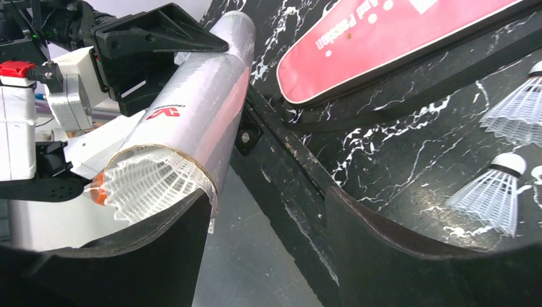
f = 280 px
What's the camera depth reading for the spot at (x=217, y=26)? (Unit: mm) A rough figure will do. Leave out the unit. 371
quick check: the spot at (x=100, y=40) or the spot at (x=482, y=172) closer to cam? spot at (x=100, y=40)
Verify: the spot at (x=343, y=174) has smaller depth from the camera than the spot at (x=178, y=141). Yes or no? No.
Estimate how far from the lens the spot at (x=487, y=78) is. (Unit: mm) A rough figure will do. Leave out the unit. 302
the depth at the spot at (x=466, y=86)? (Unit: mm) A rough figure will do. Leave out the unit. 315
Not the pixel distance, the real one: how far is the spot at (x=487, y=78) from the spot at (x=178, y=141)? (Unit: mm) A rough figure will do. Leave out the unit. 338
